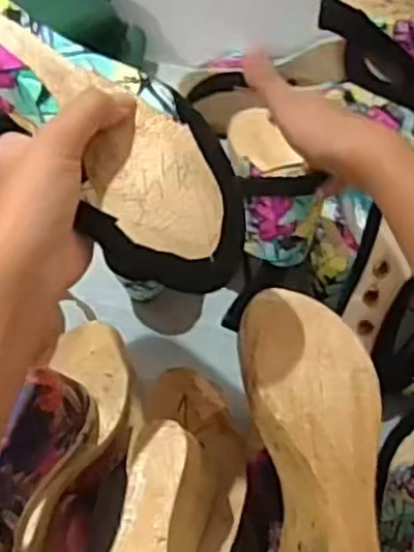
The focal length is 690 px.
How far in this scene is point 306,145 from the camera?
440 millimetres

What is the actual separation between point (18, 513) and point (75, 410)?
0.08 m

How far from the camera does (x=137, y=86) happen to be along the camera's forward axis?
370 millimetres

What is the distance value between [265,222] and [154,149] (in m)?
0.24

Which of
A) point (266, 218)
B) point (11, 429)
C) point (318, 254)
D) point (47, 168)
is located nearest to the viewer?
point (47, 168)

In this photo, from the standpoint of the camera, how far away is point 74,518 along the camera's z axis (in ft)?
1.65

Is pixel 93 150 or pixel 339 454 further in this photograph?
pixel 339 454

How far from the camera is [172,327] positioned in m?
0.68

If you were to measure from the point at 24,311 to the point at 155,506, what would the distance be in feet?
0.47

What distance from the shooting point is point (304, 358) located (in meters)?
0.43

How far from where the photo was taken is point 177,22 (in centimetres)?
85.8

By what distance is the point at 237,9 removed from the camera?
838 mm

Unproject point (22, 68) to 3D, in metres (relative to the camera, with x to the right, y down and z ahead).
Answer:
(-0.094, -0.105, 0.366)

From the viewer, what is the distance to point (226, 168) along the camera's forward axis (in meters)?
0.37

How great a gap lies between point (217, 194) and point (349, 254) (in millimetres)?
300

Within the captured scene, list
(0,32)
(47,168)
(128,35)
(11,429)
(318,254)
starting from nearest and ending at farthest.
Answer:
(47,168)
(0,32)
(11,429)
(318,254)
(128,35)

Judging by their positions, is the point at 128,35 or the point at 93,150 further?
the point at 128,35

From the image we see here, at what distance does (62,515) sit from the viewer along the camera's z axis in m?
0.49

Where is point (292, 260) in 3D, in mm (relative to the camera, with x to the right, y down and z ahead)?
(74, -13, 602)

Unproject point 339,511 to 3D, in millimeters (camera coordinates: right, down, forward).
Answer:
(76, 134, 382)

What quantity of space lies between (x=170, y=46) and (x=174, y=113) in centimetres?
53.6

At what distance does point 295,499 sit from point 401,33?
0.45 meters

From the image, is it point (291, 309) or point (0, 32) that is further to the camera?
point (291, 309)
